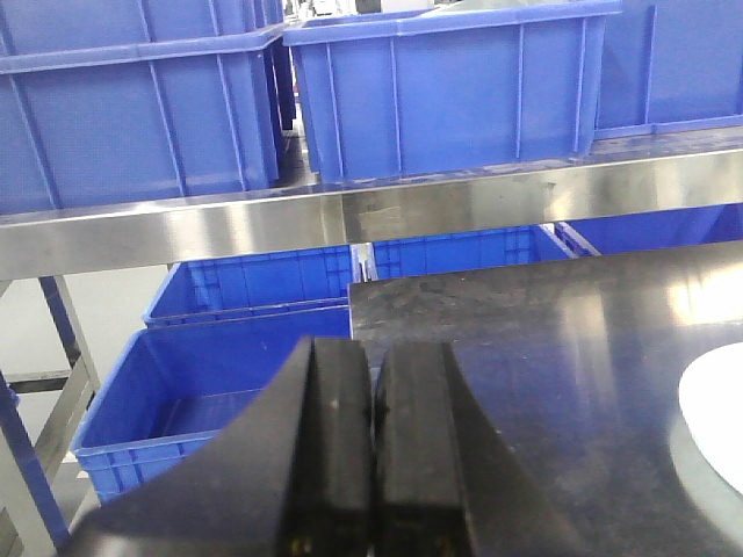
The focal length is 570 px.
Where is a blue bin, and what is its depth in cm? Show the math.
Position in the image: (164, 118)
Opposite edges: (138, 43), (145, 198)
Span in pixels = √((145 − 138)² + (198 − 43)²) = 155 px
Physical span ≈ 16.5 cm
Distance from the camera = focal length × physical span / span in pixels = 570 × 16.5 / 155 = 60.7 cm
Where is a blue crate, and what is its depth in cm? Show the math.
Position in the image: (409, 93)
Opposite edges: (301, 102), (600, 77)
Span in pixels = √((600 − 301)² + (102 − 77)²) = 300 px
Physical span ≈ 32.7 cm
Distance from the camera = focal length × physical span / span in pixels = 570 × 32.7 / 300 = 62.1 cm
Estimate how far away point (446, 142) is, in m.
0.644
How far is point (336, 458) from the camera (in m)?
0.086
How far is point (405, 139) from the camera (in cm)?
64.1
